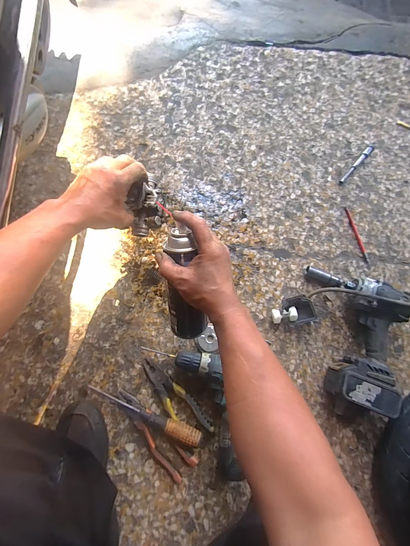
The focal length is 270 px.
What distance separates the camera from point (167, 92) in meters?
0.688

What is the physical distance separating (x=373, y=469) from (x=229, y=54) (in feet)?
3.460

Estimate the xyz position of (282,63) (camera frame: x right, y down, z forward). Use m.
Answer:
(0.221, -0.605, 0.716)

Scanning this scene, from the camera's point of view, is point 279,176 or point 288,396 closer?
point 288,396

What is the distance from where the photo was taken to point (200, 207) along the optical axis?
0.646 meters

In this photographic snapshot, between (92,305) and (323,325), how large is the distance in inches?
20.40

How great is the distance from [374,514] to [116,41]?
126.5cm

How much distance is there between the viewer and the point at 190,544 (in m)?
0.532

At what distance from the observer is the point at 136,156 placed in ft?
2.161

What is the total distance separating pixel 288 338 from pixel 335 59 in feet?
2.603

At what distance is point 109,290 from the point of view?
1.995ft

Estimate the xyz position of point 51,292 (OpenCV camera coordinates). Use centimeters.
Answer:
(-35.2, 4.0, 60.1)

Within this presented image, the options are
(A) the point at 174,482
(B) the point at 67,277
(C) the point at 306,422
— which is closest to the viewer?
(C) the point at 306,422

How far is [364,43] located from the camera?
2.420 feet

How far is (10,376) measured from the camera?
56.9 centimetres

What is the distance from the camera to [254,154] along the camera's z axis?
673 mm

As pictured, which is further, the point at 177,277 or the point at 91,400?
the point at 91,400

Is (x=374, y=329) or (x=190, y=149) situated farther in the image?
(x=190, y=149)

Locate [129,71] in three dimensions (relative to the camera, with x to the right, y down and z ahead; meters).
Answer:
(-0.217, -0.576, 0.696)

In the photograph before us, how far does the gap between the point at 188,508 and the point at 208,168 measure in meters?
0.721

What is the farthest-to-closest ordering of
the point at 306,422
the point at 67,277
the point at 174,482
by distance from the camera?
the point at 67,277
the point at 174,482
the point at 306,422

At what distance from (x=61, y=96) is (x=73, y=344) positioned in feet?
2.150

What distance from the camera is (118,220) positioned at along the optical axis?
1.250 feet
